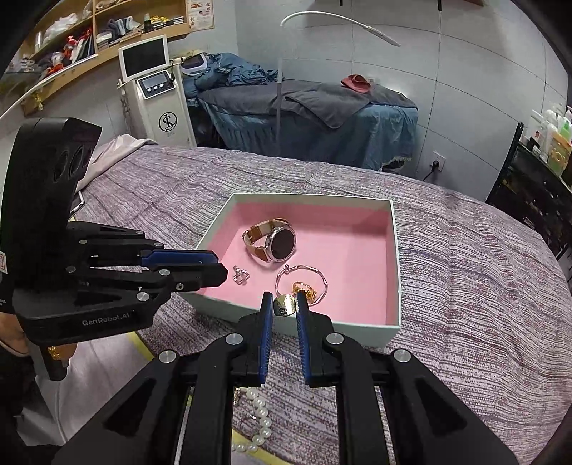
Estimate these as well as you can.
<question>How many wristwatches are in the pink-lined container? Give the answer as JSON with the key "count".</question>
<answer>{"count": 1}</answer>
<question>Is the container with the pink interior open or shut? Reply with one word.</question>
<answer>Open</answer>
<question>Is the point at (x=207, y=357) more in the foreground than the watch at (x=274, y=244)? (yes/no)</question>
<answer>Yes</answer>
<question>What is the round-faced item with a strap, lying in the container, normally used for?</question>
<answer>It is worn on the wrist to tell the time.</answer>
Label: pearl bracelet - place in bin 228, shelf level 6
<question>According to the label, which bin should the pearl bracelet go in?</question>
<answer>Bin 228</answer>
